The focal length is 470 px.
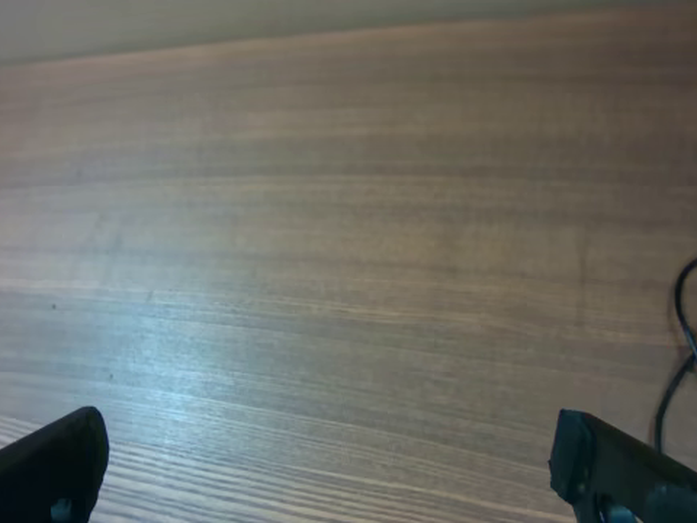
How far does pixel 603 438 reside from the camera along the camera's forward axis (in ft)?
0.273

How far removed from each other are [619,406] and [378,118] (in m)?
0.342

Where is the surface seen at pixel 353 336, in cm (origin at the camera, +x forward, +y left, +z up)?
(38.3, -0.4, -6.1)

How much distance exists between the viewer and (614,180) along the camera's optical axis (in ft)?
1.334

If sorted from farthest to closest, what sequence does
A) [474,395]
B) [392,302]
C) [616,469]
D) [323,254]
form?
[323,254], [392,302], [474,395], [616,469]

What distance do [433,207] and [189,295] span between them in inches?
9.42

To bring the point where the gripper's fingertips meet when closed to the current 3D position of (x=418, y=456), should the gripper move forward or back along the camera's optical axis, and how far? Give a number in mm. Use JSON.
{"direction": "forward", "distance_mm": 234}

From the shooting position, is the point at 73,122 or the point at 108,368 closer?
the point at 108,368

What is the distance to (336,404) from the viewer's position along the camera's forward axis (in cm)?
35.9

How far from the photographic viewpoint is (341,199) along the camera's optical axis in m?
0.455

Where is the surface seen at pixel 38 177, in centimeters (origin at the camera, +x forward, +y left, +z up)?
(56.9, 38.4, 10.4)

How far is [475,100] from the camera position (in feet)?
1.591

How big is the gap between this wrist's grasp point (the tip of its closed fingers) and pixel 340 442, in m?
0.268

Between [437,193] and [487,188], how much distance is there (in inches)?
1.73

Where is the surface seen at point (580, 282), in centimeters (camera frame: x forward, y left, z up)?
(36.8, -17.9, -1.6)

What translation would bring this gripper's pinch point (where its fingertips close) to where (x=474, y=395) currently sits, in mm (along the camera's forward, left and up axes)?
(248, -93, -62)

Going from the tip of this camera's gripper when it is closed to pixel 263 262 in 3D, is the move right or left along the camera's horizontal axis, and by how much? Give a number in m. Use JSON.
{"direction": "left", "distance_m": 0.077}

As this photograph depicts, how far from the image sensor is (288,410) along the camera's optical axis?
363mm

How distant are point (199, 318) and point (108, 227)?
0.570 ft

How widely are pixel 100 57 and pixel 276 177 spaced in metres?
0.411

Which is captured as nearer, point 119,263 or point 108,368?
point 108,368

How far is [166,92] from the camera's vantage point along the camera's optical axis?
60.1cm

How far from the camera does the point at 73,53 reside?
27.45 inches

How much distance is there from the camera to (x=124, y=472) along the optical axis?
0.364 meters

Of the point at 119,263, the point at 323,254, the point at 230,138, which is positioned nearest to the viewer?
the point at 323,254

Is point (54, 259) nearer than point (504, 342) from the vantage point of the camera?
No

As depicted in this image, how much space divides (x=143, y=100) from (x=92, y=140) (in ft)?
0.268
